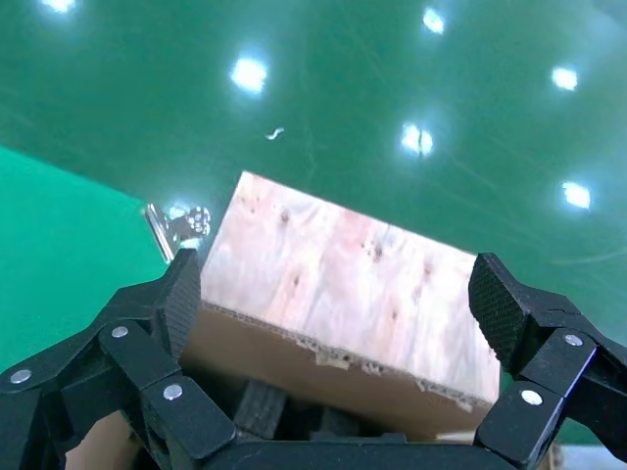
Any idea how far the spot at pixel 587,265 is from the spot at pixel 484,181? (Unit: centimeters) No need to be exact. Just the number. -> 19
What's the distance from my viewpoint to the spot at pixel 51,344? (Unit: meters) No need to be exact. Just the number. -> 0.42
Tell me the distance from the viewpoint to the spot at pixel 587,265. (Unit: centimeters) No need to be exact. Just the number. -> 62
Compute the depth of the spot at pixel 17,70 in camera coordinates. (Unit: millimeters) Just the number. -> 524
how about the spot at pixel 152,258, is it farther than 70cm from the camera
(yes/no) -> no
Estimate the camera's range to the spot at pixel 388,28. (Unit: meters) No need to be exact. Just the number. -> 0.70
